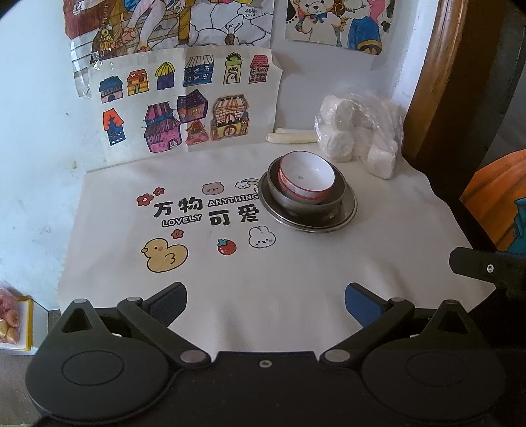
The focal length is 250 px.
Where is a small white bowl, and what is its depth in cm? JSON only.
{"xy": [306, 179], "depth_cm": 41.0}
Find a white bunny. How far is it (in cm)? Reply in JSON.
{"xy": [261, 237], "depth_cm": 38.5}
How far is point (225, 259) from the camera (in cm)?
35.4
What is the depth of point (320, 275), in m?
0.348
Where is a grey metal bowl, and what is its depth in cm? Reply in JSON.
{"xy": [335, 200], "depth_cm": 35.9}
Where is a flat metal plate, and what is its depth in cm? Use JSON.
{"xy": [348, 213], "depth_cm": 38.9}
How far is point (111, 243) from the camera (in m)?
0.349
